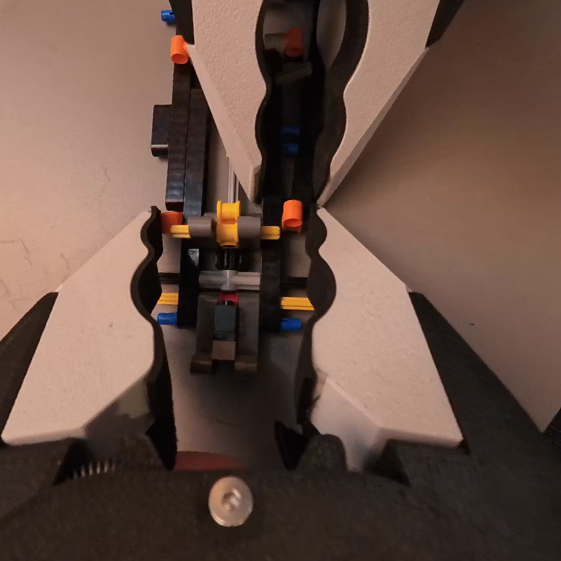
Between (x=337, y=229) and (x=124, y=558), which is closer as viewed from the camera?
(x=124, y=558)

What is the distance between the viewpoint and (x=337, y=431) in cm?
7.2

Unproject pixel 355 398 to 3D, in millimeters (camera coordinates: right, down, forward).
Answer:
(13, 21, 71)

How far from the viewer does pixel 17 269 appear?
5.69 inches

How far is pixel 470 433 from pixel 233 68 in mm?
105

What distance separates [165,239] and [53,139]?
0.071 meters

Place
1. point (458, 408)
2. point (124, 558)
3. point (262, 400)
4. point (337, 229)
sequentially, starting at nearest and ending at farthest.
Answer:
point (124, 558)
point (458, 408)
point (337, 229)
point (262, 400)

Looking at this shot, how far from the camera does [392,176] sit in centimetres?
15.8

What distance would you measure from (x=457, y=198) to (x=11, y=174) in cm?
19.5

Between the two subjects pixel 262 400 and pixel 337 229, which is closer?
pixel 337 229

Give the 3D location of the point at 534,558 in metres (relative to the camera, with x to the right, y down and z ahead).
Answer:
(0.032, 0.036, 0.055)

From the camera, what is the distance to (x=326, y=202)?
0.510ft

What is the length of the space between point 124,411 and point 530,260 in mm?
161

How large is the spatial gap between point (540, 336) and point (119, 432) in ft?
0.518

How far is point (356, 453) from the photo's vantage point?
0.071 metres

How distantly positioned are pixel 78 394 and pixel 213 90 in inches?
3.62

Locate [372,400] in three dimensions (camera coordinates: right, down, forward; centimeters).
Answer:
(1.6, 2.1, 7.1)

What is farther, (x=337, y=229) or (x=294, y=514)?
(x=337, y=229)

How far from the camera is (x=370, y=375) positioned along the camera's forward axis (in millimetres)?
76

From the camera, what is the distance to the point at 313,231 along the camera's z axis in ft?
0.400

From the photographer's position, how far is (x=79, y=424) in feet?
0.198

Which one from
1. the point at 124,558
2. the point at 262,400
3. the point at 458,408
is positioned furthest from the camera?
the point at 262,400

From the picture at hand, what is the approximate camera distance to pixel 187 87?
0.474 ft
